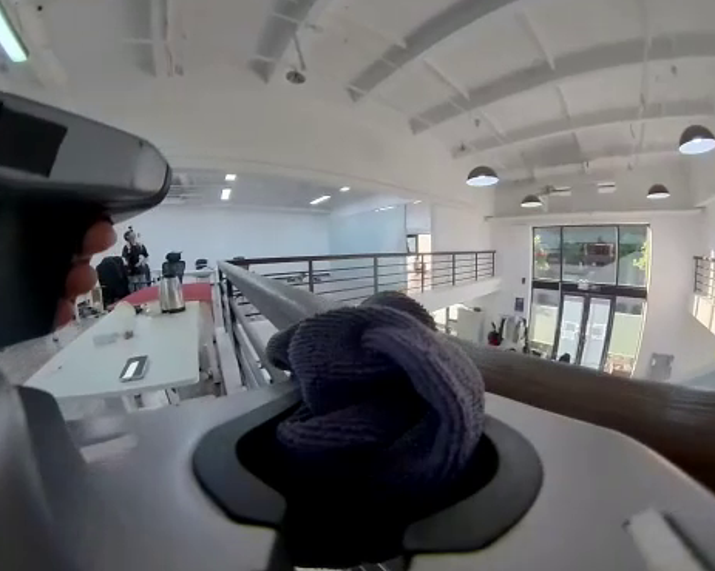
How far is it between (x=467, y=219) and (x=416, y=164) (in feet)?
7.283

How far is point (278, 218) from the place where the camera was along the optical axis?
291.23 inches

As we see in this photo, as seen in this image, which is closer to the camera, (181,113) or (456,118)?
(181,113)

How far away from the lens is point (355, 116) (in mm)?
3133

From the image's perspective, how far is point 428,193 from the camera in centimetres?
430.0

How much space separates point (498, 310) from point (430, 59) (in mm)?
6502

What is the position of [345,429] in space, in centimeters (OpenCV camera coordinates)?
(-0.7, 7.2, 10.8)

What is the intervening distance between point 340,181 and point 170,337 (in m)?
3.087

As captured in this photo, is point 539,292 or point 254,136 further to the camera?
point 539,292

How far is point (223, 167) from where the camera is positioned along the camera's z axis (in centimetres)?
233.6

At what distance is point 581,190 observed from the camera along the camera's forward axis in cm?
379.5

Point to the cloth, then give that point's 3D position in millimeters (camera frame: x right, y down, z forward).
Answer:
(382, 385), at (12, 50, 112)

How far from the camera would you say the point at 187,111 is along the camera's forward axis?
6.311ft

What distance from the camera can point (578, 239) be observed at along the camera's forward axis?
14.549 feet

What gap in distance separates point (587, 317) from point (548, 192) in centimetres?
341.7

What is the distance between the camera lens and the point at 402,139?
3708mm

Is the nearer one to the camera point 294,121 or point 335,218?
point 294,121

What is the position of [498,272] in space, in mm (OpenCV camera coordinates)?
(4132, -353, 6219)

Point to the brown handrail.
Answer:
[652, 422]
